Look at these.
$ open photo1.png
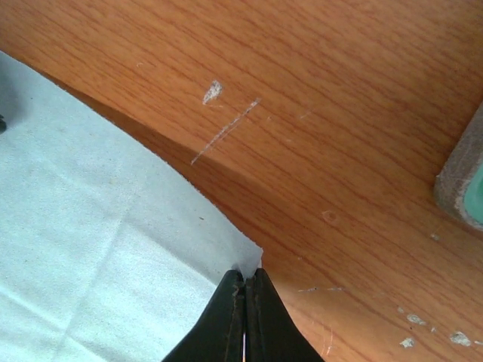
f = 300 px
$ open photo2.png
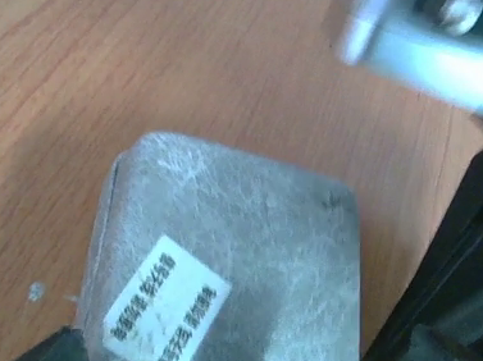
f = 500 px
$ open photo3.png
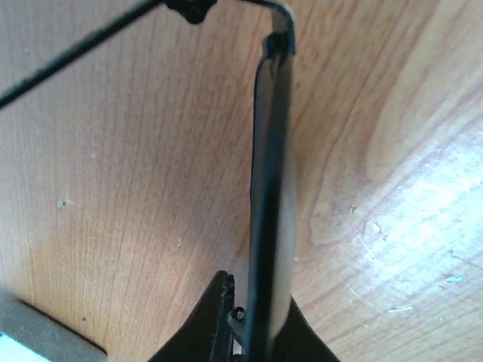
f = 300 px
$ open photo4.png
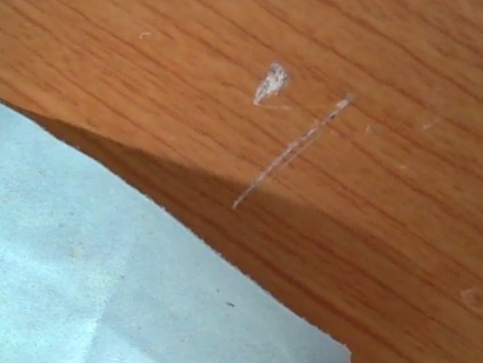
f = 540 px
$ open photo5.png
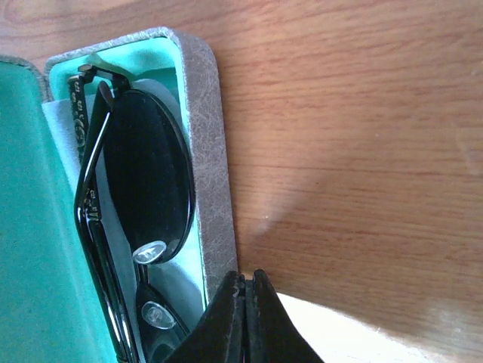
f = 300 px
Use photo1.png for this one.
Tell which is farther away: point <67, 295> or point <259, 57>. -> Point <67, 295>
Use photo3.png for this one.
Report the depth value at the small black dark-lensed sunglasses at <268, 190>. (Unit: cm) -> 7.3 centimeters
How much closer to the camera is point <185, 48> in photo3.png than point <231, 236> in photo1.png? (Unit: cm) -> 3.4 centimeters
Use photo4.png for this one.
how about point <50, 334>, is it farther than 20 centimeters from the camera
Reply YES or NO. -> NO
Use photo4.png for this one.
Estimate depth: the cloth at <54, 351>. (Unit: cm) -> 11.4 centimeters
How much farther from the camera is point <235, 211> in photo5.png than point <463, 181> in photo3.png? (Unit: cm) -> 3.1 centimeters
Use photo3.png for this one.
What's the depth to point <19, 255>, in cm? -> 13.8 centimeters
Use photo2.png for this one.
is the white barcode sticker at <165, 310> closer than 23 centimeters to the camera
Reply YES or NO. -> YES
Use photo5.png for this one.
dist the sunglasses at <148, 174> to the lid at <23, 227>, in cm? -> 4.4 centimeters
